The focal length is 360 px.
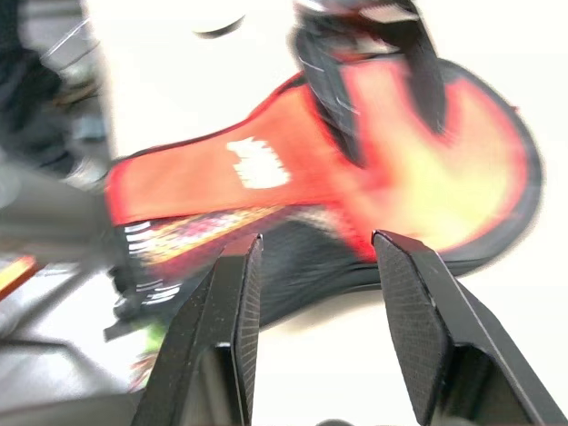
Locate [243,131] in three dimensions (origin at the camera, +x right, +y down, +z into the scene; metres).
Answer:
(-0.027, -0.055, 0.241)

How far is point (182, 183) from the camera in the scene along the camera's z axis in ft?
0.747

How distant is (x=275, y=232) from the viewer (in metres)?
0.214

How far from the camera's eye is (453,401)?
6.5cm

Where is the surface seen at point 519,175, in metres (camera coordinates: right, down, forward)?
(0.156, -0.025, 0.236)

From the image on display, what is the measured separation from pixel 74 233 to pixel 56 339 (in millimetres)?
730

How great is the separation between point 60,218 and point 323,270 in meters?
0.330

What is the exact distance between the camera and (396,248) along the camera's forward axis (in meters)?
0.086

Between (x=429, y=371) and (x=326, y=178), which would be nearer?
(x=429, y=371)

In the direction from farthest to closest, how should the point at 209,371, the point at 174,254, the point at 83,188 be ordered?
the point at 83,188 → the point at 174,254 → the point at 209,371

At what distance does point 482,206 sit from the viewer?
0.225m

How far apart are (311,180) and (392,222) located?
2.17 inches

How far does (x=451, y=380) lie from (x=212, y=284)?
4.8 cm

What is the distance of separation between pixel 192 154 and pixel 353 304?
0.139m

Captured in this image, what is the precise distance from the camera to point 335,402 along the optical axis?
185 millimetres

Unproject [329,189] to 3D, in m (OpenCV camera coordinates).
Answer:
(0.028, -0.014, 0.221)

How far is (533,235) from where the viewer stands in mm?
232

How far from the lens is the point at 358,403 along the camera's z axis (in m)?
0.186

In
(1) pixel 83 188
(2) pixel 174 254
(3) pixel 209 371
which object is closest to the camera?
(3) pixel 209 371

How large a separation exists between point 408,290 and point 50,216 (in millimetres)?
412

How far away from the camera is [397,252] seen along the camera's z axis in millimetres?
86

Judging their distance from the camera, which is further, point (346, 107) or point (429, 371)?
point (346, 107)

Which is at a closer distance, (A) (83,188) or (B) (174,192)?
(B) (174,192)
